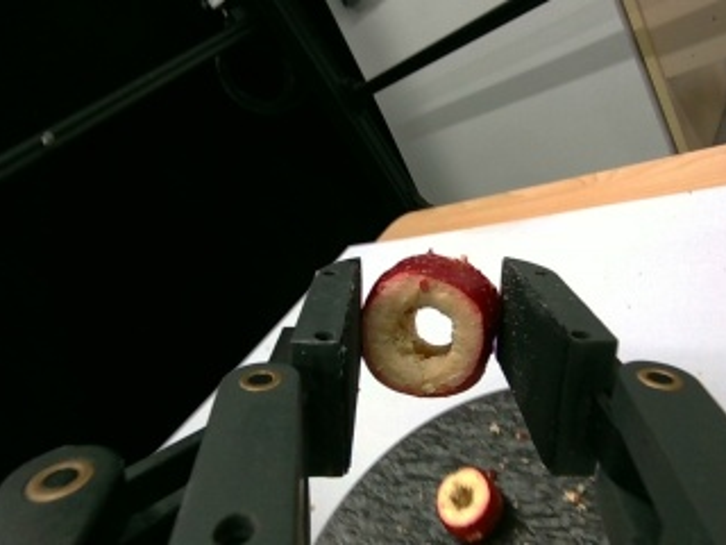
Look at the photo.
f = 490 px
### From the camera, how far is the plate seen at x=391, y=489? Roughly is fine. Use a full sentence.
The plate seen at x=391, y=489 has a depth from the camera of 26 centimeters.

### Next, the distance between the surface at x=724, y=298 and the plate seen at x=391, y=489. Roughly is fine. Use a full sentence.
A string stretched from the surface at x=724, y=298 to the plate seen at x=391, y=489 would measure 20 centimeters.

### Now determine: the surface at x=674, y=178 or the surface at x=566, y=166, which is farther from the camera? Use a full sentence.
Of the surface at x=674, y=178 and the surface at x=566, y=166, the more remote from the camera is the surface at x=566, y=166.

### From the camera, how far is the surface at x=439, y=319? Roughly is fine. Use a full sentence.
The surface at x=439, y=319 has a depth from the camera of 39 centimeters.

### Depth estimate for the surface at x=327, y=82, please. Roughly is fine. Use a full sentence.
The photo places the surface at x=327, y=82 at a depth of 149 centimeters.

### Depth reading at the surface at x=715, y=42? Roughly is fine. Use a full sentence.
In camera coordinates, the surface at x=715, y=42 has a depth of 121 centimeters.

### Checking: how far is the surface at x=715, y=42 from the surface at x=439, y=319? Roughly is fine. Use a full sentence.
Taking depth into account, the surface at x=715, y=42 and the surface at x=439, y=319 are 134 centimeters apart.

